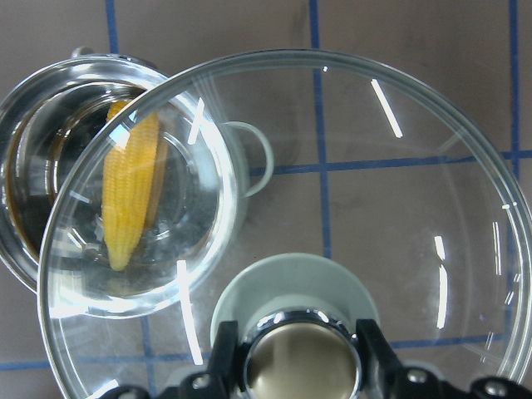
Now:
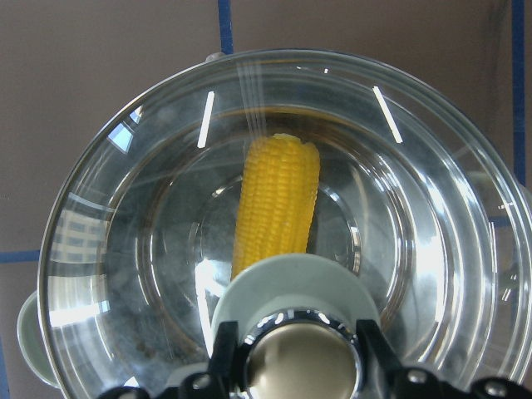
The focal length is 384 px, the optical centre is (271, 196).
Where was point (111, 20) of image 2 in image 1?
[30, 20]
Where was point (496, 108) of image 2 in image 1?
[300, 84]
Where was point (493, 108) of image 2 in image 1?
[298, 84]
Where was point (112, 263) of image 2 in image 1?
[14, 175]
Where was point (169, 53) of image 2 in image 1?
[72, 44]
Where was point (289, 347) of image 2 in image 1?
moved
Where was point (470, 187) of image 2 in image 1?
[215, 125]
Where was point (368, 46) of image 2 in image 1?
[210, 40]
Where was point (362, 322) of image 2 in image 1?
on the gripper
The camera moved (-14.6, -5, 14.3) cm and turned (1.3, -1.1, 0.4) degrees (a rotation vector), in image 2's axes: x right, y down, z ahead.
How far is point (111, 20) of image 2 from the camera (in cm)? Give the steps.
Match in image 1: (30, 20)
Lens distortion: small
With the camera's turn undone = (30, 20) rotated by (-1.3, 1.1, -0.4) degrees = (41, 34)
Parallax in x = 41 - 111 = -70 px
Pixels from centre = 41 - 271 = -230 px
Depth = (focal length * move right - pixels from centre * move ahead) / parallax = (384 * (-14.6) - (-230) * 14.3) / (-70) = (-5606.4 - (-3289)) / (-70) = -2317.4 / (-70) = 33.1 cm
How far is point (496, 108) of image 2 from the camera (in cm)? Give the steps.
Match in image 1: (300, 84)
Lens distortion: small
With the camera's turn undone = (300, 84) rotated by (-1.3, 1.1, -0.4) degrees = (306, 93)
Parallax in x = 306 - 496 = -190 px
Pixels from centre = 306 - 271 = 35 px
Depth = (focal length * move right - pixels from centre * move ahead) / parallax = (384 * (-14.6) - 35 * 14.3) / (-190) = (-5606.4 - 500.5) / (-190) = -6106.9 / (-190) = 32.1 cm
